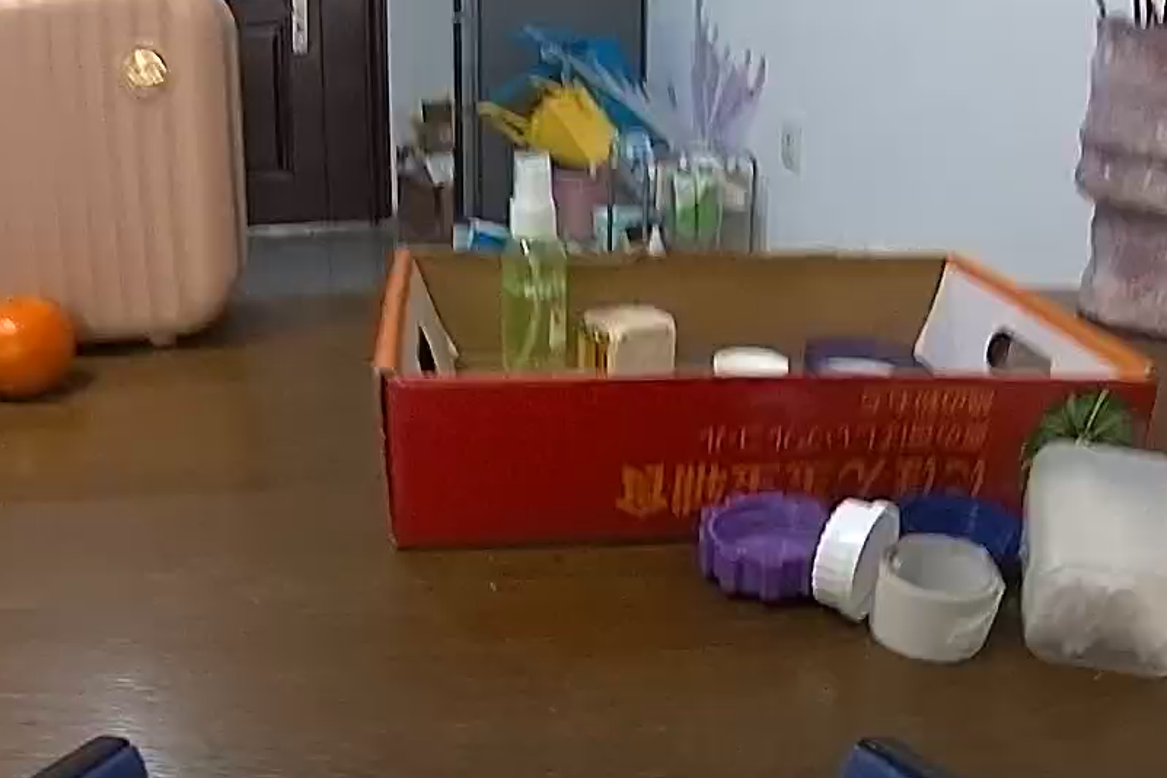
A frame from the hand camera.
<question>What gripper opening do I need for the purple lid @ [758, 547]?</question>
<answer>4.2 cm</answer>
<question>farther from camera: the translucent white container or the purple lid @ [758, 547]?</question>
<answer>The purple lid</answer>
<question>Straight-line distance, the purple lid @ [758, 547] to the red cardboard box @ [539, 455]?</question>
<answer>8.7 cm</answer>
